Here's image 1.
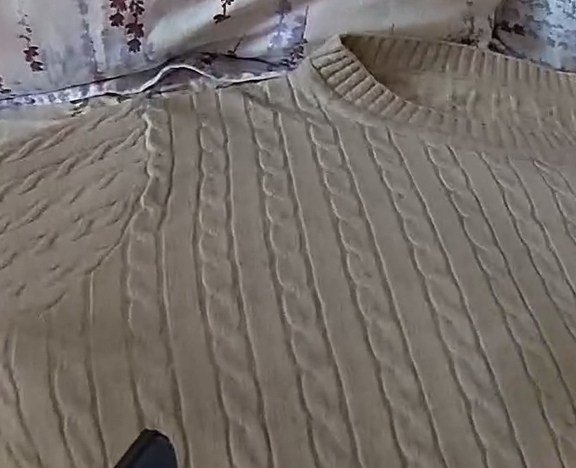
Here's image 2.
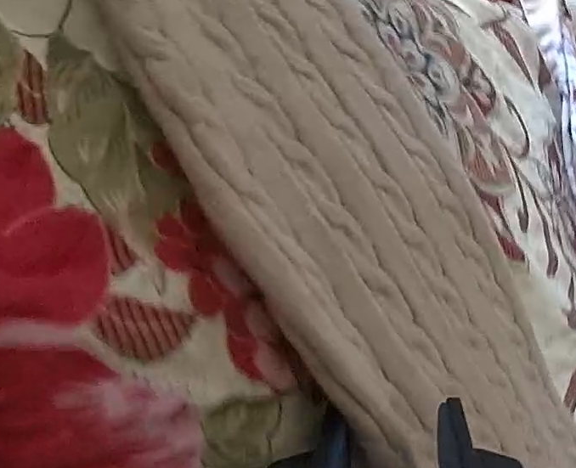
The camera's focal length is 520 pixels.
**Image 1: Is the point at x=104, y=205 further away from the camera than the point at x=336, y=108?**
No.

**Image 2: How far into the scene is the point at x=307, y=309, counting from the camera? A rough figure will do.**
102 millimeters.

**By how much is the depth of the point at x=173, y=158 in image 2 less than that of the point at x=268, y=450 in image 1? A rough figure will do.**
55 millimeters.

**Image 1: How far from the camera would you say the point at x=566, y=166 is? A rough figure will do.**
266 millimeters.

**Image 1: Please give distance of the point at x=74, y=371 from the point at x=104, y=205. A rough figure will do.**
94 millimeters.

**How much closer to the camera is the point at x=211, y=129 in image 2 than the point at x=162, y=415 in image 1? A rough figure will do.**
66 millimeters.

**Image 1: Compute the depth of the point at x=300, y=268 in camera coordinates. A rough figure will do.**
212 millimeters.

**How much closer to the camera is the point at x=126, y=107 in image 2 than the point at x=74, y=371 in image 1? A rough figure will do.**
72 millimeters.

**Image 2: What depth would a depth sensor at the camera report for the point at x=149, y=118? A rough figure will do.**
102 millimeters.

